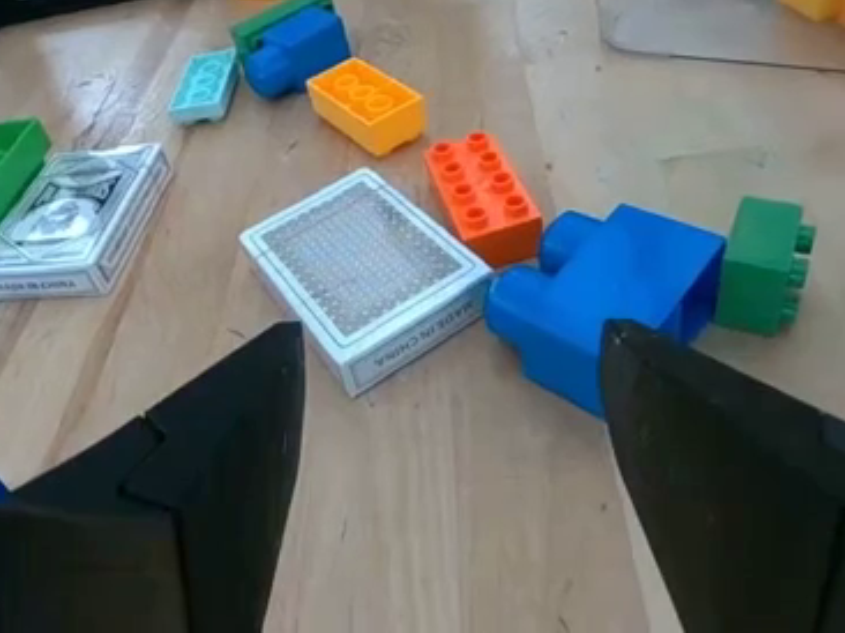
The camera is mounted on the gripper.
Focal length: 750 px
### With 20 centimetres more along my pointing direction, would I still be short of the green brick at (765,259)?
No

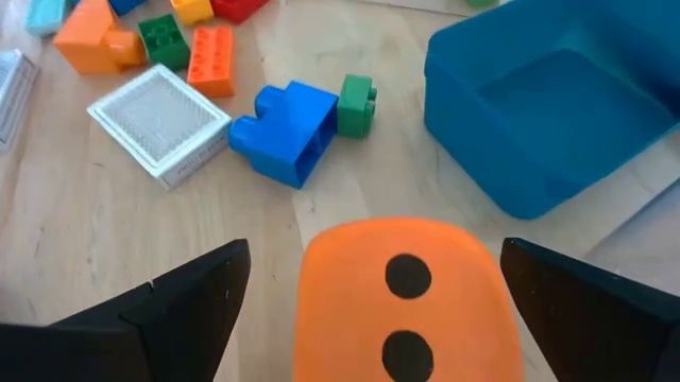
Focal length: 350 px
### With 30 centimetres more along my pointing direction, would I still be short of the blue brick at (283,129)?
No

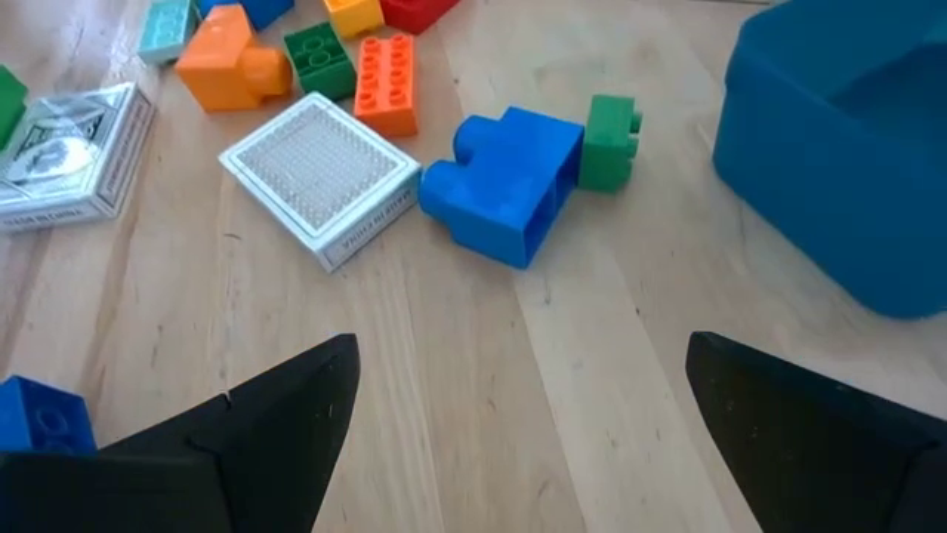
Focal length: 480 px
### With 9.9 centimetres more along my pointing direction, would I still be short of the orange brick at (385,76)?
Yes

